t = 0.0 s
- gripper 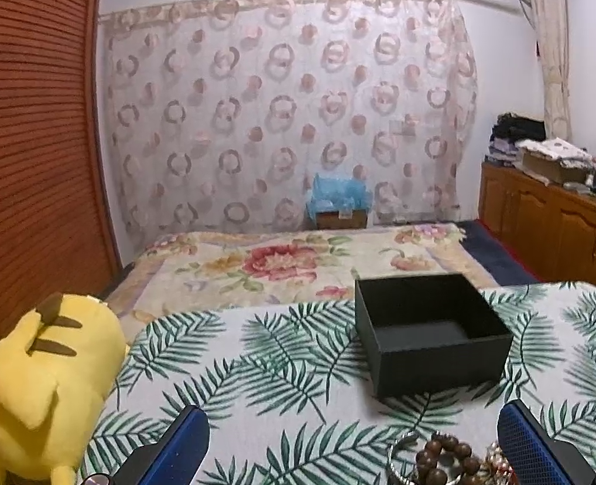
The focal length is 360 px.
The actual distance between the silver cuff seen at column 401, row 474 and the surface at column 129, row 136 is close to 2.30m.
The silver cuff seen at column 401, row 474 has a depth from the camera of 0.21m.
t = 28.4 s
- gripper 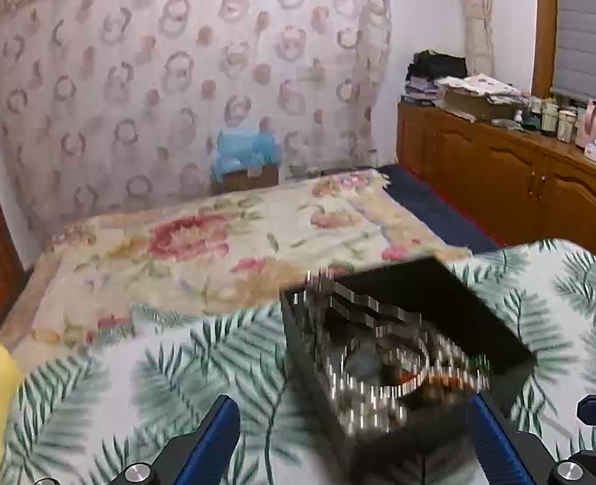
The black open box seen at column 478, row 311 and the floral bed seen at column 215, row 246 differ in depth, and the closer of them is the black open box.
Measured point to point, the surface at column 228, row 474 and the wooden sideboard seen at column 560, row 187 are 1.48m apart.
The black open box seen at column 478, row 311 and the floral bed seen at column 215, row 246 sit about 0.90m from each other.
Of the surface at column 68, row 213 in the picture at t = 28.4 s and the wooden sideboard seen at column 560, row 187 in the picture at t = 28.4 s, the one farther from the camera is the surface at column 68, row 213 in the picture at t = 28.4 s.
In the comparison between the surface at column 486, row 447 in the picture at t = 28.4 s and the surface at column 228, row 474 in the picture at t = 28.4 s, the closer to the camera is the surface at column 486, row 447 in the picture at t = 28.4 s.
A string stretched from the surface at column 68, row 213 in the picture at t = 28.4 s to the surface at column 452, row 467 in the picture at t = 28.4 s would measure 2.20m.
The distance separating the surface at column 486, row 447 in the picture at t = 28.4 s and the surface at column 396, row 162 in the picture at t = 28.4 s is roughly 2.39m.
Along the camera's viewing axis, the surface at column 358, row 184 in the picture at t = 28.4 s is 1.39m out.
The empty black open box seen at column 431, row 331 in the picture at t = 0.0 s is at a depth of 0.37m.
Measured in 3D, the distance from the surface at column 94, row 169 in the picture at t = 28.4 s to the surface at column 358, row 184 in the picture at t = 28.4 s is 1.44m.
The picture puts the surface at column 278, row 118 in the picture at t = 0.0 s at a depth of 2.07m.
